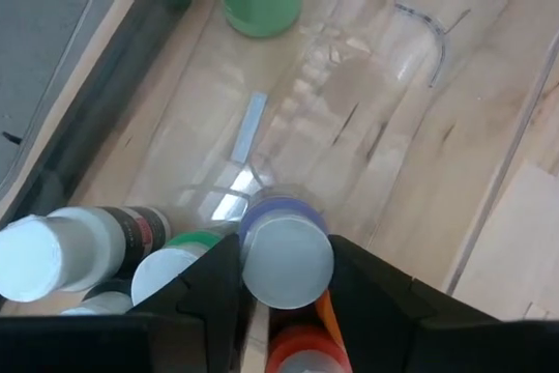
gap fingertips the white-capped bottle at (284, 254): 0.017 meters.
